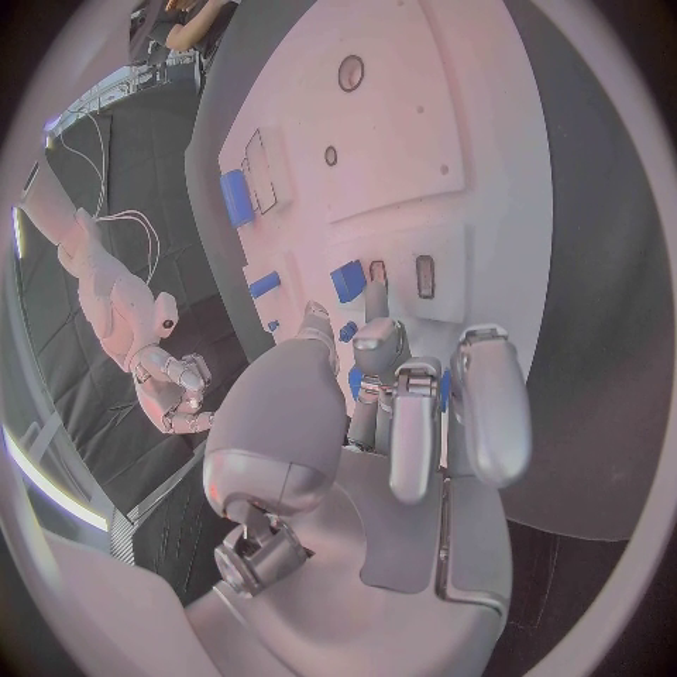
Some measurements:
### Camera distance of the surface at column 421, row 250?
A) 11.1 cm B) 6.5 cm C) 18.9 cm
A

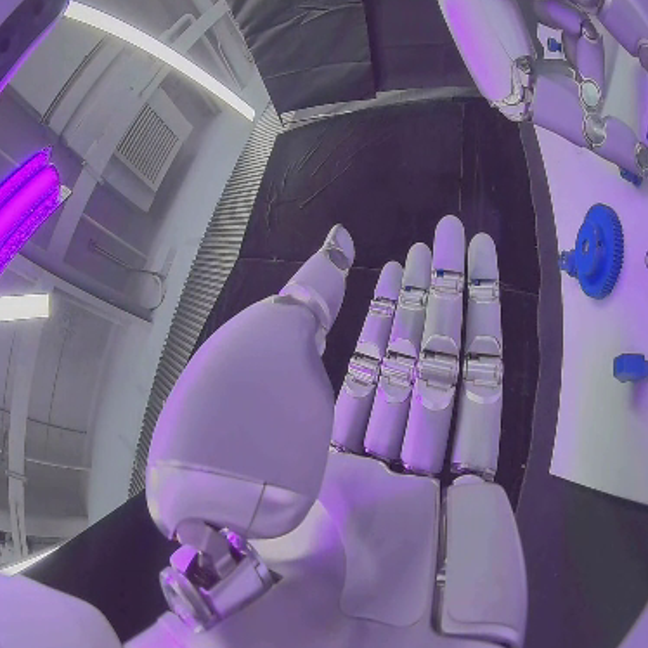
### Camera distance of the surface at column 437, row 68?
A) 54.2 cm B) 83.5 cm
B

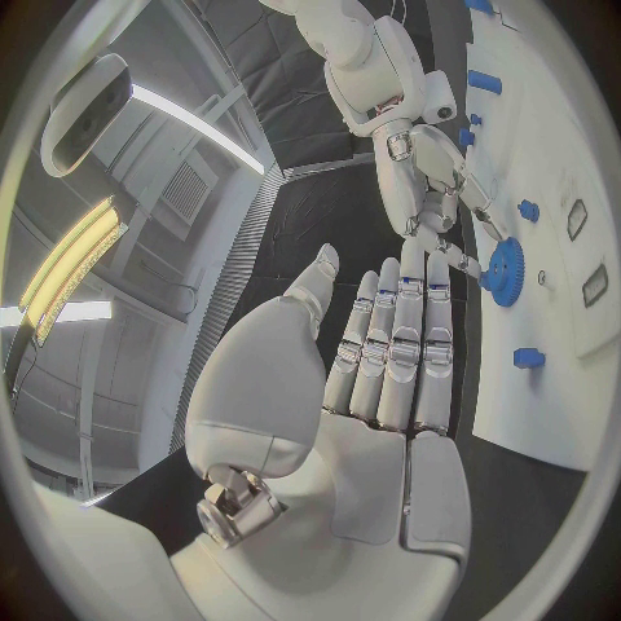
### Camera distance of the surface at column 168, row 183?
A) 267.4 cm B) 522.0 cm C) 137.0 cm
C

